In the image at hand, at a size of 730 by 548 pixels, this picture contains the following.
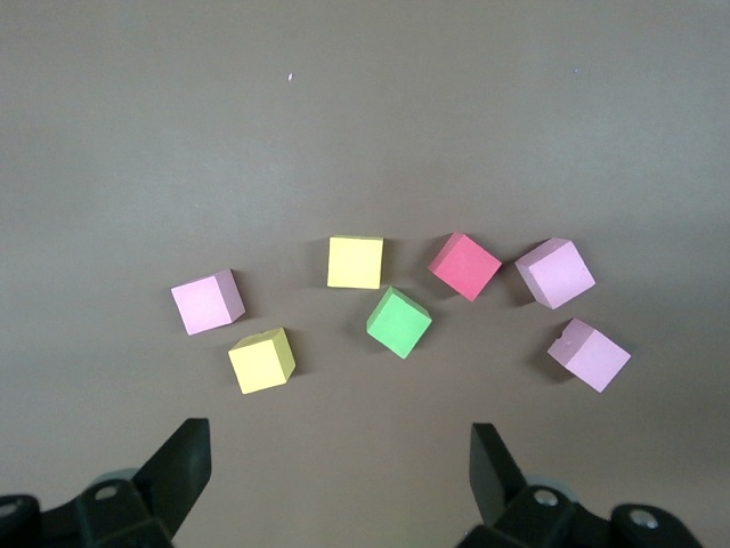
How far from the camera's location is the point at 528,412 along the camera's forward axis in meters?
0.625

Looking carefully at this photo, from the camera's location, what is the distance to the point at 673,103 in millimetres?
561

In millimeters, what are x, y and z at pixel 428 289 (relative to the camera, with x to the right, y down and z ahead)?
(81, 14, 603)

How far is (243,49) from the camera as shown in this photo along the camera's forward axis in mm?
560

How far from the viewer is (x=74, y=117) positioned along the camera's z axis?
0.577 m

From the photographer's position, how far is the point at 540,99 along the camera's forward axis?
56.4cm

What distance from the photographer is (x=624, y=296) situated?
23.55 inches

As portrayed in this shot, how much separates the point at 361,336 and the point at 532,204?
289 mm

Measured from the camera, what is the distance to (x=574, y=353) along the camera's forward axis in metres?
0.551

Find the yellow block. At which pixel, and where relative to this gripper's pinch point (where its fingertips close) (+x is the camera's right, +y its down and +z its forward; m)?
(261, 360), offset (-0.124, 0.040, 0.393)

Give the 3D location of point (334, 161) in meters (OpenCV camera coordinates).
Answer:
(-0.044, -0.154, 0.580)

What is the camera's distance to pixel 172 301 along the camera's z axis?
2.008 feet

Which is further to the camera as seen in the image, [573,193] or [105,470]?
[105,470]

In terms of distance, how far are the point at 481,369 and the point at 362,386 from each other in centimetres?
16.9

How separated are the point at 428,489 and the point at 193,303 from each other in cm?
42.4

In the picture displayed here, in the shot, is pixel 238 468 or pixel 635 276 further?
pixel 238 468

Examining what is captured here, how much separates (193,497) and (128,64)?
23.92 inches

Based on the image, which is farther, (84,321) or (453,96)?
(84,321)
